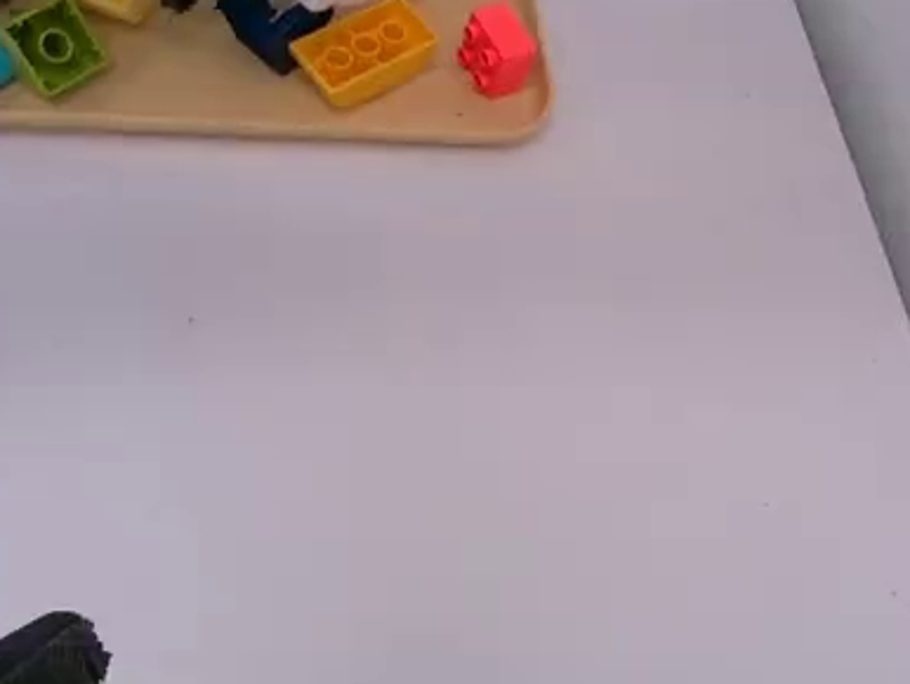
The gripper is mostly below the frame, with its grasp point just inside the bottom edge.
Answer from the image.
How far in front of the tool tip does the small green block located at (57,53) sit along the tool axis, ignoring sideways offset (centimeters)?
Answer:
approximately 33.2 centimeters
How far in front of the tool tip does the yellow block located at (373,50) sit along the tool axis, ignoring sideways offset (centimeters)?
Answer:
approximately 37.9 centimeters
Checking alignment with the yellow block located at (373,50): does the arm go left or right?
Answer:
left
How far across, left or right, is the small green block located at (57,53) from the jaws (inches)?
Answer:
8.2 inches to the left
